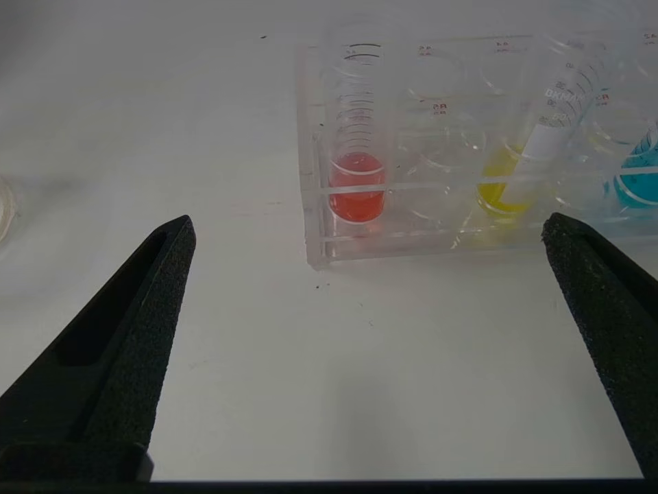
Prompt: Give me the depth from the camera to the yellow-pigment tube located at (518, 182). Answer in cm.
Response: 21.4

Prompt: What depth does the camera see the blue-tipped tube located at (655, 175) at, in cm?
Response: 21.1

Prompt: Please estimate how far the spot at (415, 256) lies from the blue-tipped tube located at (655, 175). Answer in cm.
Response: 12.3

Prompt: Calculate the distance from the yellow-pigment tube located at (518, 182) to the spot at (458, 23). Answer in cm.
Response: 17.5

